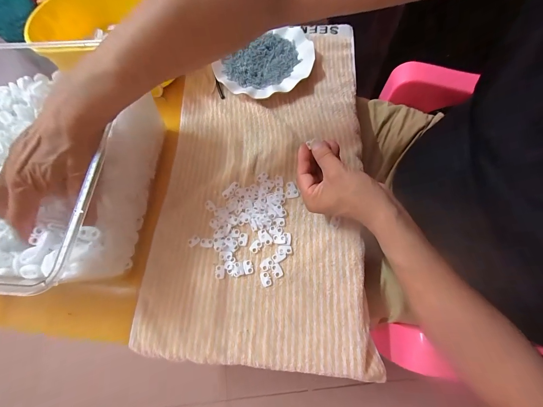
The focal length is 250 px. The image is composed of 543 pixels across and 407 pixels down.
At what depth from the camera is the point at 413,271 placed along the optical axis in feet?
0.866

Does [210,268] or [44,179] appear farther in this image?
[210,268]

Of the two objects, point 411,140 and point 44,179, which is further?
point 411,140

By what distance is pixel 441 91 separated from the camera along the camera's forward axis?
17.83 inches

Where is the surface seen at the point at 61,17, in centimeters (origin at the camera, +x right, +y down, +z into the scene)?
(-36.8, -32.6, 42.9)

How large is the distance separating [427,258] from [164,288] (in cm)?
32.4

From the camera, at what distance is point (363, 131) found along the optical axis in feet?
1.524

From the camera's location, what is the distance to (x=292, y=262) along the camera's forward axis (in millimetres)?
333

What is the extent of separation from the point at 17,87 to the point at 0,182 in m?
0.189

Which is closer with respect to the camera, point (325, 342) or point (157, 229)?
point (325, 342)

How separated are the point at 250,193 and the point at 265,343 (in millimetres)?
201

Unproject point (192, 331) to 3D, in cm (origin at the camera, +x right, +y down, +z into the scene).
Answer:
(-10.0, 16.2, 31.1)

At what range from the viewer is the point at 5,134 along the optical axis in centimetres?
31.1

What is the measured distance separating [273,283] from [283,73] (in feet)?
1.203

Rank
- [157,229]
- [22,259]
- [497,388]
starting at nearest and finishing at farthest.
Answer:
[497,388] < [22,259] < [157,229]

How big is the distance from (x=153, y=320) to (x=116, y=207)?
0.496ft

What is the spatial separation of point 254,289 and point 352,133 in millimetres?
286

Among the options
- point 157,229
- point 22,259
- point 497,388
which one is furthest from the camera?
point 157,229

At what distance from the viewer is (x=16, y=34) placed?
96.3 centimetres

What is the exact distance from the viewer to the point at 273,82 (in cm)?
44.2

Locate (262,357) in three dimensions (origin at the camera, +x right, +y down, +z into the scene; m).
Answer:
(-0.011, 0.188, 0.298)

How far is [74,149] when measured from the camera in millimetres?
239

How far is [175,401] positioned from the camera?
706 millimetres
